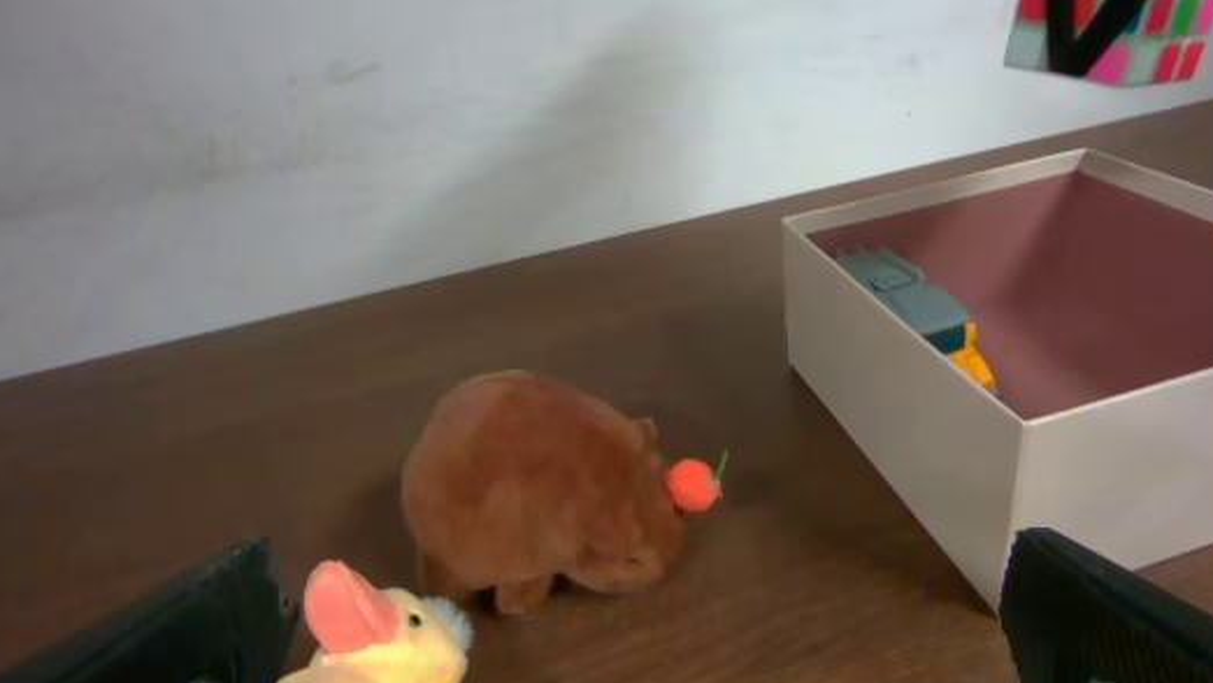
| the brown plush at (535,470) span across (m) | 0.103 |
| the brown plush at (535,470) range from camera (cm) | 28.3 |
